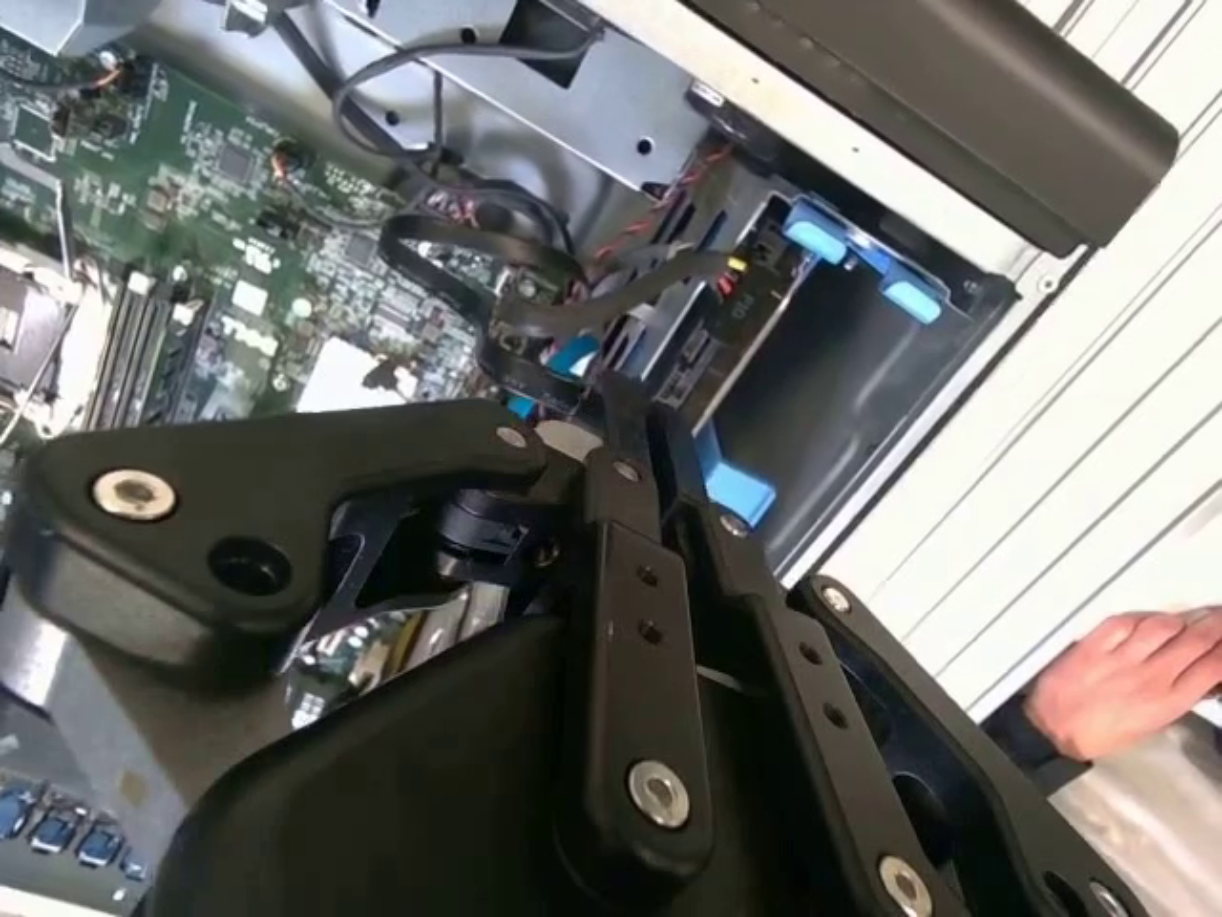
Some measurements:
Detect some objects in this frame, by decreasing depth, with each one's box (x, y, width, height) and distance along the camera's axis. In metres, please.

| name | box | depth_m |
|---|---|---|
| thin black cable | [281, 176, 120, 55] | 0.323 |
| green circuit board | [0, 38, 483, 382] | 0.319 |
| blue plastic latch | [697, 422, 80, 105] | 0.233 |
| blue plastic latch | [880, 264, 61, 61] | 0.195 |
| blue plastic latch | [785, 201, 63, 63] | 0.188 |
| flat black cable | [380, 220, 206, 195] | 0.170 |

